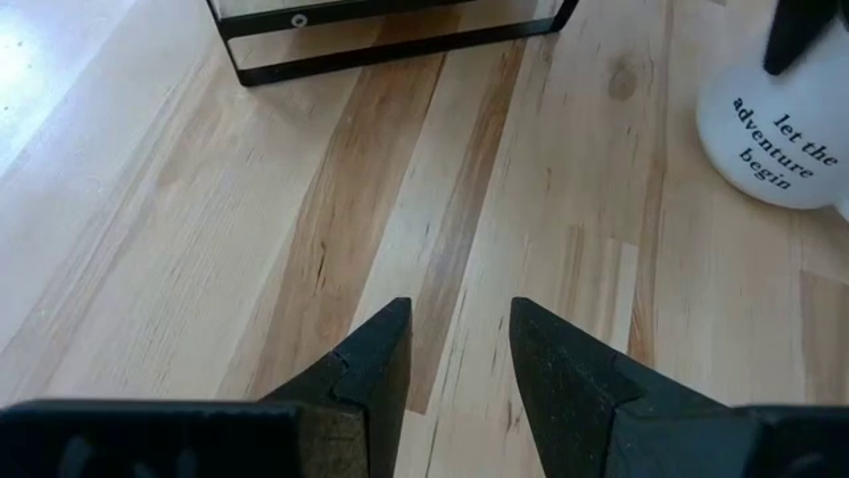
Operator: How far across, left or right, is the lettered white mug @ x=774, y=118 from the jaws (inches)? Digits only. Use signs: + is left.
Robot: -6.1
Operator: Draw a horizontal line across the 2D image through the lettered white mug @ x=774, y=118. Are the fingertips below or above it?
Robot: below
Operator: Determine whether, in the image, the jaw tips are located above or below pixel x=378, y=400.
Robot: above
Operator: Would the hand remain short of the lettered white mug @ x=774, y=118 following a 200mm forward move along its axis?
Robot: no
